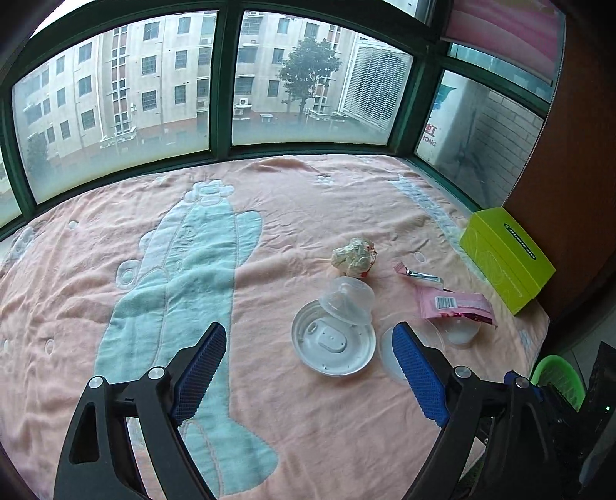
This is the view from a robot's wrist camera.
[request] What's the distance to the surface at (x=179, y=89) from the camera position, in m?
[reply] 0.371 m.
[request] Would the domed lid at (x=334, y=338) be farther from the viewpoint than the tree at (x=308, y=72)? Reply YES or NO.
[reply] NO.
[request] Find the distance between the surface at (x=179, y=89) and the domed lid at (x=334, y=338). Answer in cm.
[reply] 58.4 cm.
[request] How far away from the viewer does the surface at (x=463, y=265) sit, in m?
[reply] 0.393 m.
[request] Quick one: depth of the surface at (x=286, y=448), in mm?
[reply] 172 mm.
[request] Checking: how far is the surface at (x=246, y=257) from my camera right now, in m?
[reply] 0.328 m.
